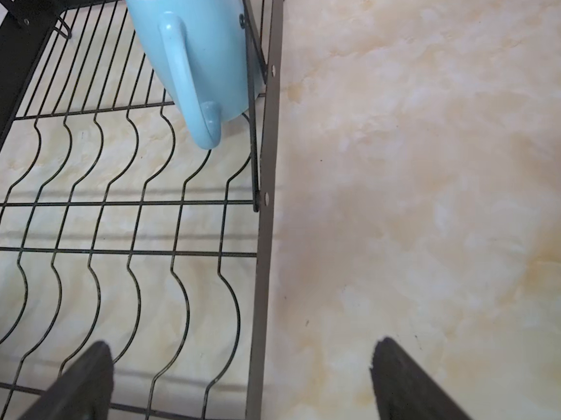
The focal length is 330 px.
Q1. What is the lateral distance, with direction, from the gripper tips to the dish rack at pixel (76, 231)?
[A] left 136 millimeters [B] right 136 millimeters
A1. A

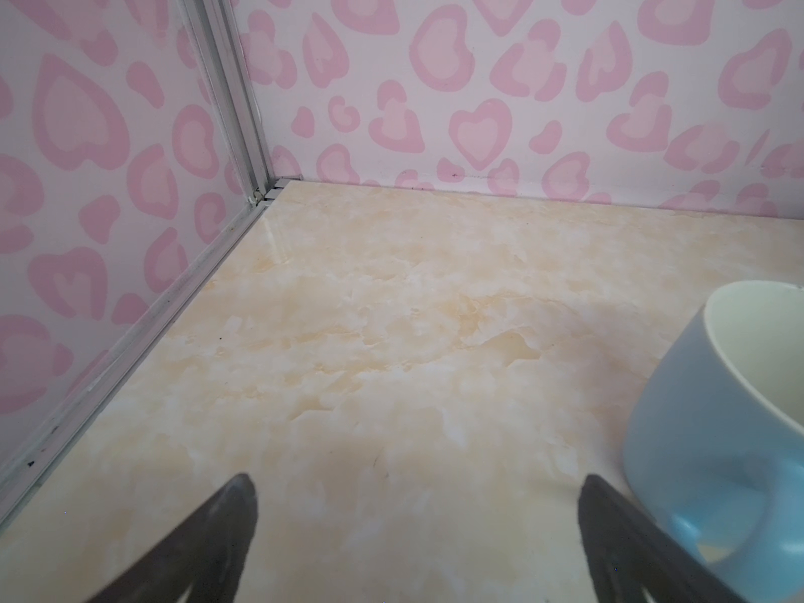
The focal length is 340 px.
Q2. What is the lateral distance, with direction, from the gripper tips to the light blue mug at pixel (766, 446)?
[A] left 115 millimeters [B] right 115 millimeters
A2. B

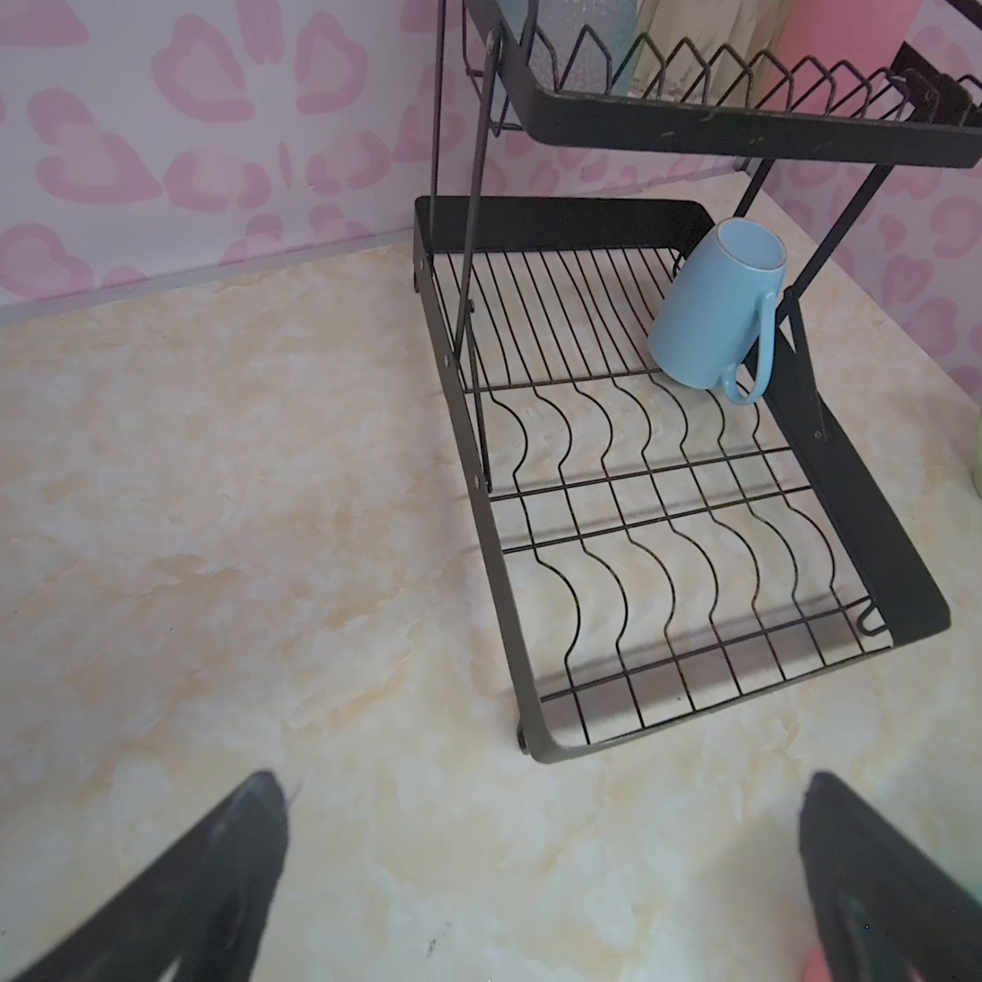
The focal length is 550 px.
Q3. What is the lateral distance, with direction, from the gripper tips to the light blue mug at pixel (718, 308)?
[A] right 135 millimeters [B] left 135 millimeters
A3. A

